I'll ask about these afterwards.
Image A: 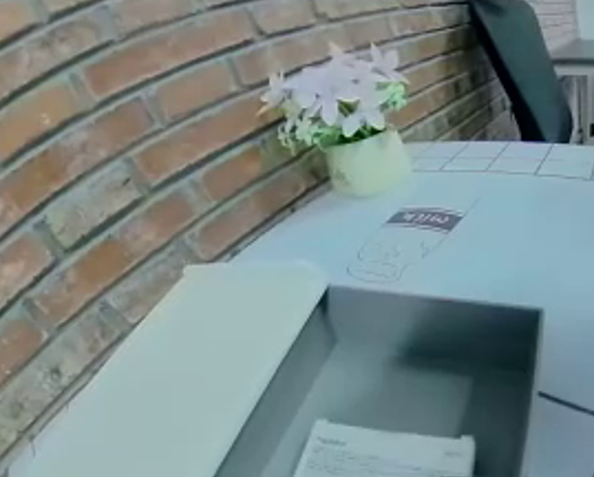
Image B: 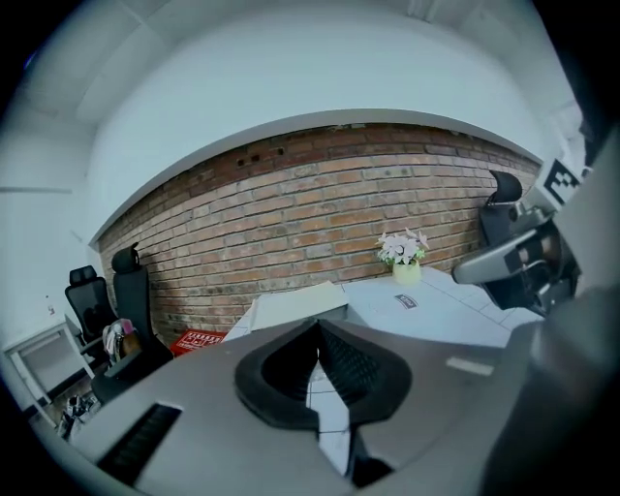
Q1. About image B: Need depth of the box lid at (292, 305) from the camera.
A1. 14.6 inches.

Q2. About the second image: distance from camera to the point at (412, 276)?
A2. 18.6 inches.

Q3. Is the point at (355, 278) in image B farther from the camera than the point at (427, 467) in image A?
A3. Yes.

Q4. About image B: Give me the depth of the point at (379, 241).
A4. 22.4 inches.

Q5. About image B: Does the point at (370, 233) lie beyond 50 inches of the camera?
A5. No.

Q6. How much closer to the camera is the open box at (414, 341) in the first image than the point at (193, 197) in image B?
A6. 16.8 inches.

